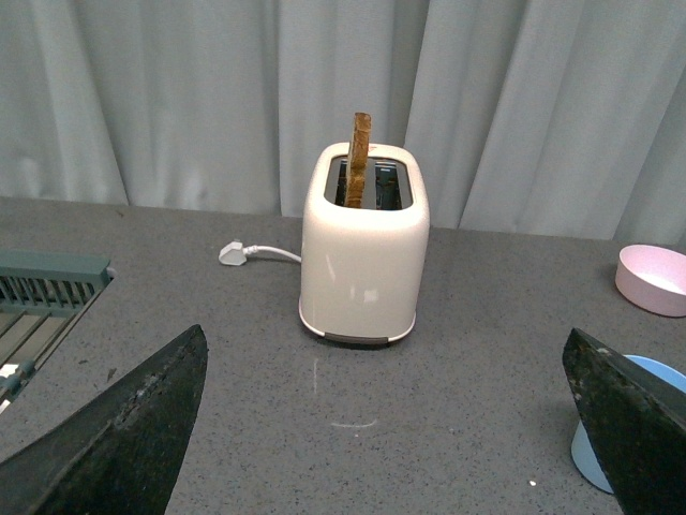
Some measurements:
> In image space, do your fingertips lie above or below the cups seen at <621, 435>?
The fingertips appear above the cups seen at <621, 435> in the photo.
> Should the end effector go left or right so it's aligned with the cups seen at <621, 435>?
For the cups seen at <621, 435>, it's right.
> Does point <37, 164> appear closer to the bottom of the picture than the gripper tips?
No.
